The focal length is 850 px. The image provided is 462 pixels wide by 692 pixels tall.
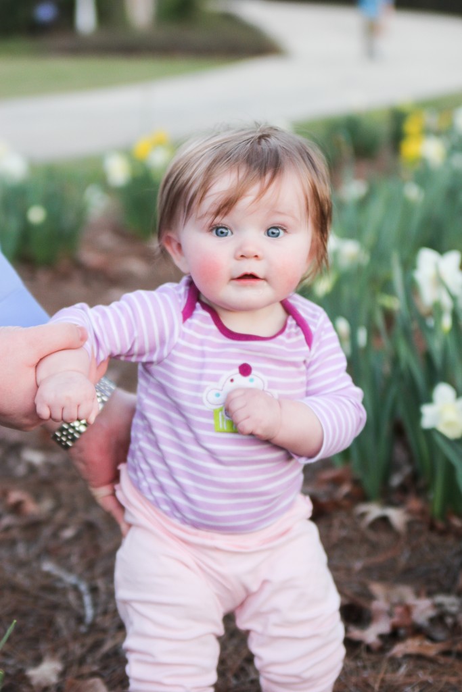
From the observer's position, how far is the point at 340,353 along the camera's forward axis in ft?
4.94

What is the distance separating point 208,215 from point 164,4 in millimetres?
24776

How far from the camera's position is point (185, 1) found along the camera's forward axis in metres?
23.8

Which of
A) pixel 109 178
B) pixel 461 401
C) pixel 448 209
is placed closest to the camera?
pixel 461 401

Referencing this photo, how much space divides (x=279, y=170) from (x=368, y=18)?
49.4 ft

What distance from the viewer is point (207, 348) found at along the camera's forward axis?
1.42 m

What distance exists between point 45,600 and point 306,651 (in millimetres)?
820

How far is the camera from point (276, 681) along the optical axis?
1.50m

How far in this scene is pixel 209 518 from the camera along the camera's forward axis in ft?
4.69

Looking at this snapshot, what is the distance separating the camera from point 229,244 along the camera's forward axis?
134cm

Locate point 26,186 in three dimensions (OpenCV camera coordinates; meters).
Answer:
(-0.95, -0.73, 3.92)

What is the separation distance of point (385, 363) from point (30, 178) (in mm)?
2414

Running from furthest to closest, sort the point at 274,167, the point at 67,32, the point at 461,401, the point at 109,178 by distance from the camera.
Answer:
the point at 67,32 → the point at 109,178 → the point at 461,401 → the point at 274,167

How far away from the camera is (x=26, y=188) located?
3.91 metres

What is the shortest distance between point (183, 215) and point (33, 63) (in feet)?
51.8

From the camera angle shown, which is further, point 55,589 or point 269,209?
point 55,589

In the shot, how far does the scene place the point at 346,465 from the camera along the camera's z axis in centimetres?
243

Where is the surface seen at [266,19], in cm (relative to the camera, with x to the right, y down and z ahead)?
(103, -937, 2434)

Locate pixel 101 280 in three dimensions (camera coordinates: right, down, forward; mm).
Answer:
(-659, -333, 4336)

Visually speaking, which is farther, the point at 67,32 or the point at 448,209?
the point at 67,32

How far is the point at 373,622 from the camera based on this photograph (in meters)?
1.92

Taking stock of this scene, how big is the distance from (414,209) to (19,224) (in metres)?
1.76
